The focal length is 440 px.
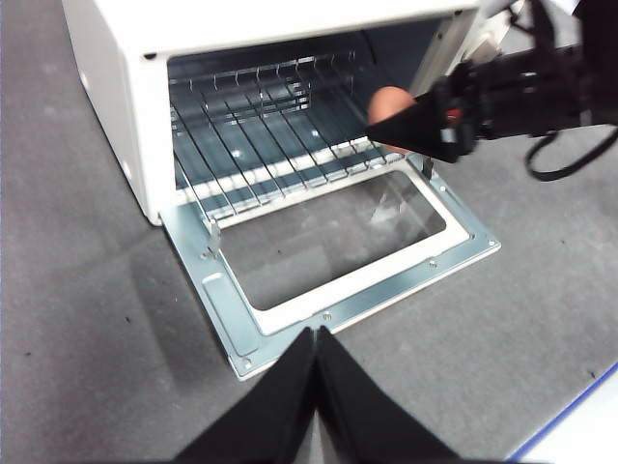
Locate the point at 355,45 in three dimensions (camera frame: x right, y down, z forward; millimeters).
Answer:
(45, -215, 507)

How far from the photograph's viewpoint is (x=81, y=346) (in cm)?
34.3

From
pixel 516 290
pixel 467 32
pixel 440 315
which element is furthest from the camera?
pixel 516 290

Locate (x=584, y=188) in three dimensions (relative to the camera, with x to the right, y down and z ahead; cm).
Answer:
(36.5, -5.9, 60.0)

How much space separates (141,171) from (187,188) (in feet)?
0.166

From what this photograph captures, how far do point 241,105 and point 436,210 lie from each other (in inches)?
9.71

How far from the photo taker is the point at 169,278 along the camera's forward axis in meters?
0.391

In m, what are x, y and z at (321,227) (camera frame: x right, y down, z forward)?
(0.005, -0.005, 0.463)

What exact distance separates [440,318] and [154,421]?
27.0cm

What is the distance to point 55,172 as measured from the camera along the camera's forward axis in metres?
0.426

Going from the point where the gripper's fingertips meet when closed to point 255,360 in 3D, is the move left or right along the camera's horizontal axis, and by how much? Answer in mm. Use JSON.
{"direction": "left", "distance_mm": 48}

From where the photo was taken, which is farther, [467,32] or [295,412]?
[467,32]

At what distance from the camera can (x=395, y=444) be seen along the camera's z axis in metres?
0.067

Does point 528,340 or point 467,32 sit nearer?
point 467,32

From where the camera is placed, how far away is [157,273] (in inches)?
15.43

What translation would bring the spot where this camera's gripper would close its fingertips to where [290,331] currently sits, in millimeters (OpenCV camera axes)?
(-22, 50, 229)

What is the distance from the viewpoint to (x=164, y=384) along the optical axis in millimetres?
341

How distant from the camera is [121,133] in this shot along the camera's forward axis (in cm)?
34.9

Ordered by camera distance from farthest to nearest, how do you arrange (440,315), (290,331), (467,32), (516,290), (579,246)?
(579,246), (516,290), (440,315), (467,32), (290,331)

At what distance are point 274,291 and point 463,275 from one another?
20.6 cm

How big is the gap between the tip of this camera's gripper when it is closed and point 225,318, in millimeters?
241

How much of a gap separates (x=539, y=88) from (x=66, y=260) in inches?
15.57

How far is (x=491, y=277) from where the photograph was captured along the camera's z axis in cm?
47.6

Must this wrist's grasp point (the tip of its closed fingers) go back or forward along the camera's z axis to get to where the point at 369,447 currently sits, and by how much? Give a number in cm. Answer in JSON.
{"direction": "back", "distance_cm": 5.7}

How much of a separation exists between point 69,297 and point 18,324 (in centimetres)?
3.9

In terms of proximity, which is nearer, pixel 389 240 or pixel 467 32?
pixel 467 32

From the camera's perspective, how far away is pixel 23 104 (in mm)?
464
